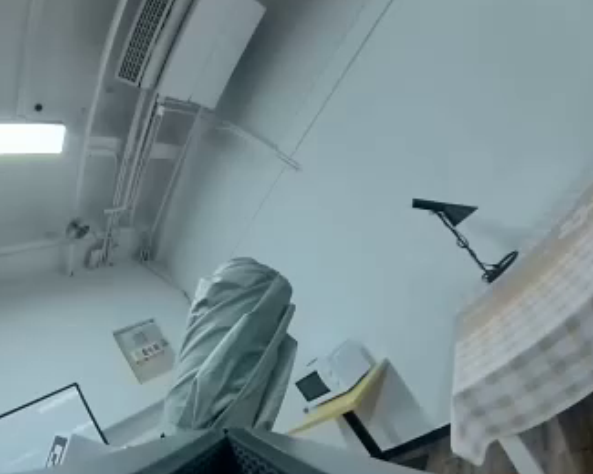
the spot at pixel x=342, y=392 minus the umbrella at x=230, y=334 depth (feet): 4.3
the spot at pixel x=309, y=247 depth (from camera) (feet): 6.5
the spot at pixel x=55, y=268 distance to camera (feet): 6.6
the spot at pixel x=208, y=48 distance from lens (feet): 5.5
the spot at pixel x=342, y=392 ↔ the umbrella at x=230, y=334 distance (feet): 5.2
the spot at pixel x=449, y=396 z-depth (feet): 5.0
